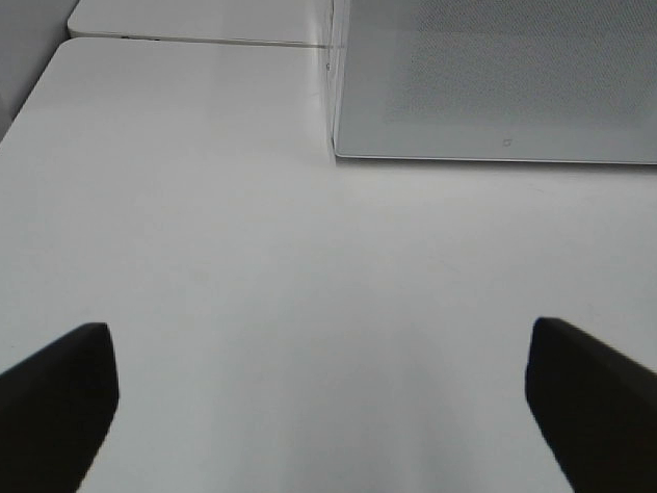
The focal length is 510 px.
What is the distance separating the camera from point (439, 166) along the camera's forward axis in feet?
1.744

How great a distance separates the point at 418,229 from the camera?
18.72 inches

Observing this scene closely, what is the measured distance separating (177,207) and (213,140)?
10.2 centimetres

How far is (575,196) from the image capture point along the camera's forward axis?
511 mm

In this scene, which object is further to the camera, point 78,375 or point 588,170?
point 588,170

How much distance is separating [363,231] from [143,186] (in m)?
0.219

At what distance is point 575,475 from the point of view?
0.350 feet

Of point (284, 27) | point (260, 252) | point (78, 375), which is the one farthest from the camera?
point (284, 27)

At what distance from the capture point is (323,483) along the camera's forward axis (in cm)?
33.3

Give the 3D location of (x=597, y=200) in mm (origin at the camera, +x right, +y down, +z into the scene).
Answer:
(264, -46, 508)

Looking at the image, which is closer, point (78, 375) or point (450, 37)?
point (78, 375)

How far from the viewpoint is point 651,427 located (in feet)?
0.272

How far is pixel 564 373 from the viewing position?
10.8 centimetres

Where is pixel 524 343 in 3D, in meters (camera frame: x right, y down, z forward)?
(0.151, 0.075, 0.403)

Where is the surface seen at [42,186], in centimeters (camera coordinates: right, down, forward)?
(-27.5, -5.8, 49.4)

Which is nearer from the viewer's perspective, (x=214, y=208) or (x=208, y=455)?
(x=208, y=455)

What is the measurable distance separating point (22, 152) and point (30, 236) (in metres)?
0.124

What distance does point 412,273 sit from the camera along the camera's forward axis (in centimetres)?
44.3

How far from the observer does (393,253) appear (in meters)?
0.456

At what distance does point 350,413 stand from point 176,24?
0.594 metres

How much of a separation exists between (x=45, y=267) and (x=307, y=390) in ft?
0.803

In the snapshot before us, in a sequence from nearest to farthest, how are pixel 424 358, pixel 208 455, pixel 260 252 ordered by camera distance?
pixel 208 455 < pixel 424 358 < pixel 260 252

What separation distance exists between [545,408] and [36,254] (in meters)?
0.441
